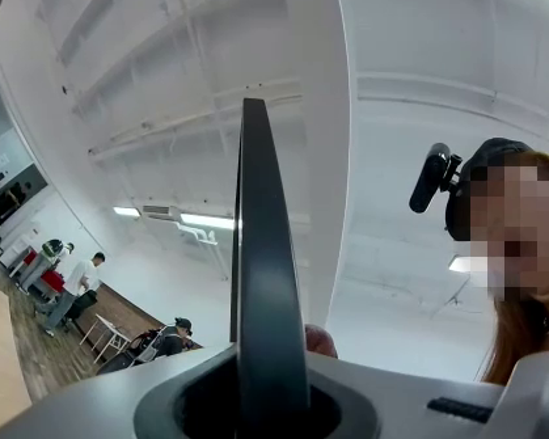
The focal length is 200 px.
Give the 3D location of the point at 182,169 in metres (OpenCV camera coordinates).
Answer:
(-1.634, -0.944, 3.396)

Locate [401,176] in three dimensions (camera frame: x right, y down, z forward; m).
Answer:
(1.503, -0.540, 2.227)

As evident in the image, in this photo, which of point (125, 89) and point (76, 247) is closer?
point (125, 89)

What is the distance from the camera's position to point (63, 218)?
11.781ft

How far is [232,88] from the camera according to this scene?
2.289m

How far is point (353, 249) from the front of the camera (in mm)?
3090

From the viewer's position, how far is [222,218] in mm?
2906

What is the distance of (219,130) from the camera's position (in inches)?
99.57

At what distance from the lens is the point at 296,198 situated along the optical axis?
295.8 centimetres

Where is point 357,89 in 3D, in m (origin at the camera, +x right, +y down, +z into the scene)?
(0.858, -1.339, 1.879)

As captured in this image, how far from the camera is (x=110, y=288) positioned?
4.051 metres

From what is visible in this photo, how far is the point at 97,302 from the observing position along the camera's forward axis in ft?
12.282

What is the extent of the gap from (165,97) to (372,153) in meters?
3.024

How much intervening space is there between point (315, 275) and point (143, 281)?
14.676 ft

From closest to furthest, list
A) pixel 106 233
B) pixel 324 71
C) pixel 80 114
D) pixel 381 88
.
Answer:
pixel 324 71
pixel 381 88
pixel 80 114
pixel 106 233

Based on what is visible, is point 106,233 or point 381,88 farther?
point 106,233

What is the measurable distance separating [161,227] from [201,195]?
1712 millimetres

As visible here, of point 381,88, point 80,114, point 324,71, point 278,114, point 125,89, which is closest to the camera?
point 324,71

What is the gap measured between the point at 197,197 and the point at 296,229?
200.2cm

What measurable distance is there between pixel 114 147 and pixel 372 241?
214.39 inches

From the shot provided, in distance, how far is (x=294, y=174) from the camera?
2733mm

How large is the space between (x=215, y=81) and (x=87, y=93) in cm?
361.8

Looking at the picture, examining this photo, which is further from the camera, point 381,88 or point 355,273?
point 355,273
